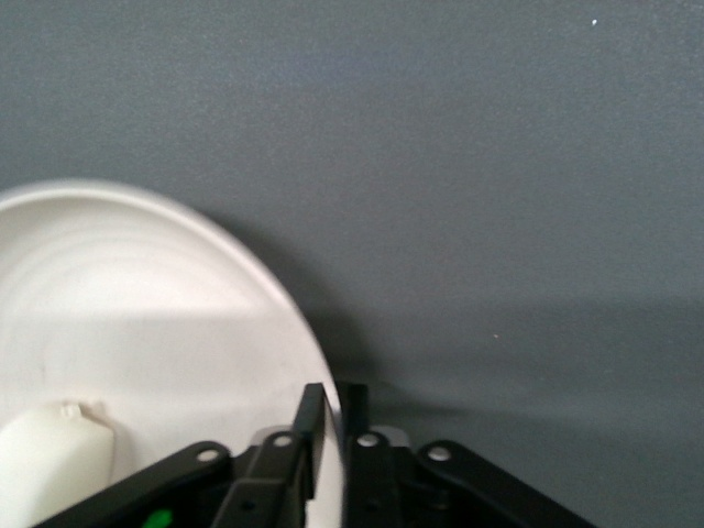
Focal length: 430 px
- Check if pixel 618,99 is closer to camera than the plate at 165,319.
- Yes.
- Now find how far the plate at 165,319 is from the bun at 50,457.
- The distance from the bun at 50,457 to the plate at 165,319 is 0.062m.
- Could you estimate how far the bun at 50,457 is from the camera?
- The distance between the lens and the bun at 50,457 is 0.154m.
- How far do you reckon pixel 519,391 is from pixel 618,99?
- Going straight from pixel 519,391 to pixel 618,99 covers 0.108m.
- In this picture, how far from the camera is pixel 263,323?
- The estimated depth of pixel 263,323 from the camera is 0.167m.
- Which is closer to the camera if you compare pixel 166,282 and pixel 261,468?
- Comparing pixel 166,282 with pixel 261,468, the nearer to the camera is pixel 261,468.
